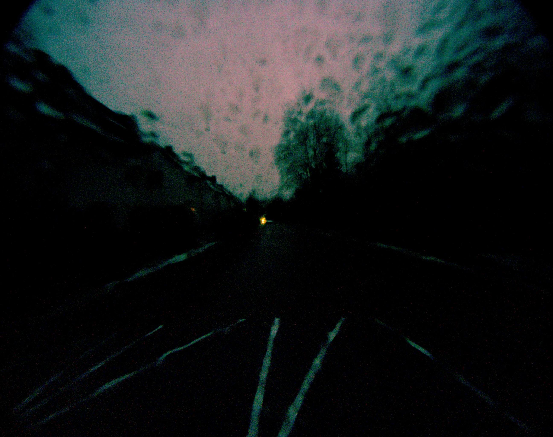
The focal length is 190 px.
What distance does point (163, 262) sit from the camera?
700cm

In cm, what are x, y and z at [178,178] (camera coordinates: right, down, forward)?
(-764, -326, 1498)

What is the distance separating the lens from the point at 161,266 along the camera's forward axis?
6.30m

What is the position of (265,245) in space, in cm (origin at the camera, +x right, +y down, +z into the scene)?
(-74, 154, 1231)

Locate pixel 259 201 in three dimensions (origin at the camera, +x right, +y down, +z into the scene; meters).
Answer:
(-4.81, -5.21, 51.55)

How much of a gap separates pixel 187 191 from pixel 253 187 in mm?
36600

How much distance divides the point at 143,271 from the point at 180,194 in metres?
10.6

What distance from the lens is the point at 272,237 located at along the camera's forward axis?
56.1 ft

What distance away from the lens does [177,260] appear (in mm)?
7317

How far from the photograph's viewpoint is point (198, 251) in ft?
29.6

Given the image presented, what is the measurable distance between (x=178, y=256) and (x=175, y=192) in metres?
8.91

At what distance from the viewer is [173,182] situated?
14999 mm

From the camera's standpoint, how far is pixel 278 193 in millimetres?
36924

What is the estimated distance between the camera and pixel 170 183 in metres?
15.0

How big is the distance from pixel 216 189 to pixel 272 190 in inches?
586

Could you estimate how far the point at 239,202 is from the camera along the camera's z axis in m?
36.1

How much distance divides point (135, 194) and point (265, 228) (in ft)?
70.5
